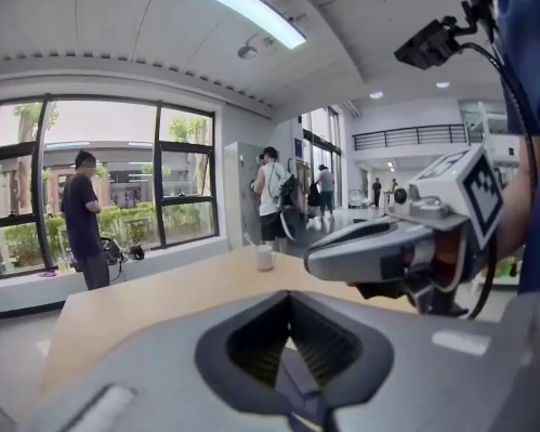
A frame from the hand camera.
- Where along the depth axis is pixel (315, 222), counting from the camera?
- Its depth is about 399.4 centimeters.
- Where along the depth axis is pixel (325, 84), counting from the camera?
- Its depth is about 209.8 centimeters.
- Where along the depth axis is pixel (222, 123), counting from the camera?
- Its depth is about 234.2 centimeters.
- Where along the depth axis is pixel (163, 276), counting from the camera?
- Its depth is about 64.1 centimeters.
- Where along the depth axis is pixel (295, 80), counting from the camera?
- Its depth is about 202.9 centimeters.
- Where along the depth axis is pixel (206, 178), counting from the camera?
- Its depth is about 258.9 centimeters.
